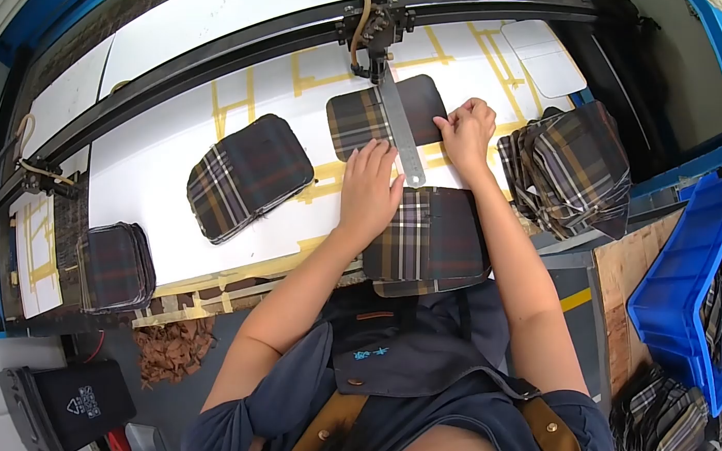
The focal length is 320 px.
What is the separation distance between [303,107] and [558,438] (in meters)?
0.587

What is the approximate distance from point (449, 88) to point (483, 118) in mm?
91

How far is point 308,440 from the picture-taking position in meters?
0.204

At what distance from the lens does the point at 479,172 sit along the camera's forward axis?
1.439 ft

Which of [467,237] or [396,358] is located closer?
[396,358]

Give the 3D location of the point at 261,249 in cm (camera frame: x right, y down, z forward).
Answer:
(-16.0, 3.9, 49.3)

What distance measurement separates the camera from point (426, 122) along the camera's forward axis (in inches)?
20.06

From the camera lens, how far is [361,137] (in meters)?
0.513

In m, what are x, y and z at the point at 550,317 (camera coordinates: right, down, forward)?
(0.244, 0.124, 0.349)

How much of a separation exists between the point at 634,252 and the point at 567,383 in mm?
432

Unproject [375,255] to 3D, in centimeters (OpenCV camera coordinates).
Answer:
(2.1, 4.5, 48.0)

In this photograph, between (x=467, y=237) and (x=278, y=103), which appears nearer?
(x=467, y=237)

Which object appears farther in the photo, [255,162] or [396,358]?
[255,162]

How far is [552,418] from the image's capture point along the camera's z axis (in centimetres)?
22.1

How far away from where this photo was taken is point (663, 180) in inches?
13.49

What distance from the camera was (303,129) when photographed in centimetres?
52.0

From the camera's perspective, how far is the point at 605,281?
0.479 m

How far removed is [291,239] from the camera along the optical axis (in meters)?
0.494

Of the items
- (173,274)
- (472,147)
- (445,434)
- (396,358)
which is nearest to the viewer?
(445,434)

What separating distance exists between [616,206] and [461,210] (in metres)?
0.271

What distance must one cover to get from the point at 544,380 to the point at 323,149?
1.511 feet

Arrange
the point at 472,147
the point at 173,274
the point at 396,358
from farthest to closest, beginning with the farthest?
1. the point at 173,274
2. the point at 472,147
3. the point at 396,358

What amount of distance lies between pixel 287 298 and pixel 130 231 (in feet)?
1.044
